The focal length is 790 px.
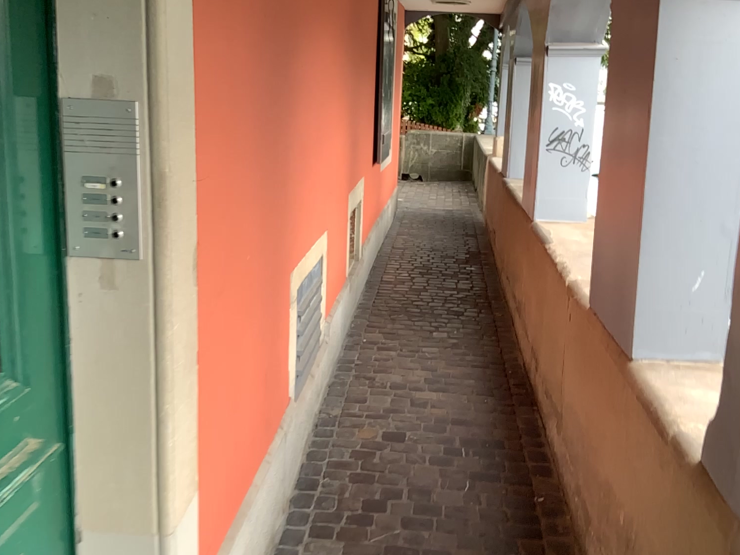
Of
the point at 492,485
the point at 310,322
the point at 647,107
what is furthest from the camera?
the point at 310,322

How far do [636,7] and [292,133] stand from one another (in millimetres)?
1129

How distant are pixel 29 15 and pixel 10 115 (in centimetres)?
16

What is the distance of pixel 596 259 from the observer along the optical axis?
243cm

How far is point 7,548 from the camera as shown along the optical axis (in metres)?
1.27

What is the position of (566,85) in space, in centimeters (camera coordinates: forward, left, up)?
(415, -104, 102)

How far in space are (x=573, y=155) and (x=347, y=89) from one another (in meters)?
1.24

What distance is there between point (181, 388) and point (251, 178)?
2.20ft

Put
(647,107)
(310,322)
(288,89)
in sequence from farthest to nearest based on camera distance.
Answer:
(310,322) > (288,89) > (647,107)

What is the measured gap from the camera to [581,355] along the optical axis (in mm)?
2679

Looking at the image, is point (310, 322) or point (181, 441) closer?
point (181, 441)

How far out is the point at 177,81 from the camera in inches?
56.2

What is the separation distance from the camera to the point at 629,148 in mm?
2091

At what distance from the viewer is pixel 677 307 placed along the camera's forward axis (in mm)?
2042

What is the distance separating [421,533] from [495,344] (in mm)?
1998

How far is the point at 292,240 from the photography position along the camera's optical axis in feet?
8.92

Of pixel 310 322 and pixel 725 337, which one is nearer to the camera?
pixel 725 337

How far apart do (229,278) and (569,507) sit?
1516mm

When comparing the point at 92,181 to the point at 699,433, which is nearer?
the point at 92,181

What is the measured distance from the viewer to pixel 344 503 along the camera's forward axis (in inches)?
107

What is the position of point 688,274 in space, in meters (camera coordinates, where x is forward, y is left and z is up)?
(2.03, -0.83, 0.01)

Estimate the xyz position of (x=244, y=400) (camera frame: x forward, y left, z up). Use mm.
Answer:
(2046, 322, -314)

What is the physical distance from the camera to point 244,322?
201 cm
